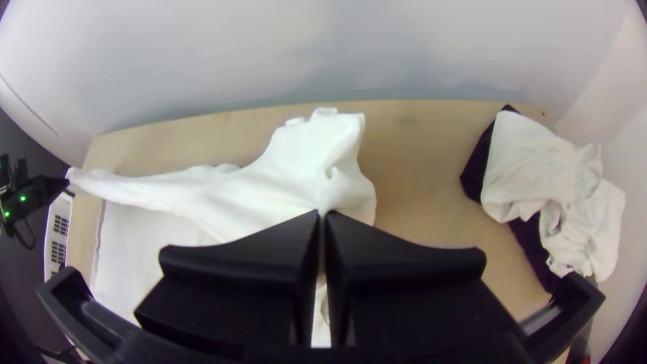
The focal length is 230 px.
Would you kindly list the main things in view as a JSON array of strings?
["black gripper", "white cloth", "dark cloth", "wooden surface", "dark device with green lights"]
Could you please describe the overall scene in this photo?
A wide-angle view looks down on a light wooden surface with pale fabric lying on it, beside a plain whitish backdrop. Black gripper parts fill the lower middle of the view. On the left edge there is a dark device with glowing lights.
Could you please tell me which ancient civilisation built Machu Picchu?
Machu Picchu was built by the Inca civilisation.
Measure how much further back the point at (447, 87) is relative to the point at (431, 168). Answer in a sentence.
The depth gap between the point at (431, 168) and the farther point at (447, 87) is 0.097 m.
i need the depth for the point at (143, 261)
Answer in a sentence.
The point at (143, 261) is at a depth of 0.266 m.
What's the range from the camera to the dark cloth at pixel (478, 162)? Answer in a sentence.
Seen from the camera, the dark cloth at pixel (478, 162) lies at a depth of 0.246 m.
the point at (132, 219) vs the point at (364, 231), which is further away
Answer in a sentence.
Between the point at (364, 231) and the point at (132, 219), the one that lies farther from the camera is the point at (132, 219).
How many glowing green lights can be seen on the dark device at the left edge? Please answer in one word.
Two
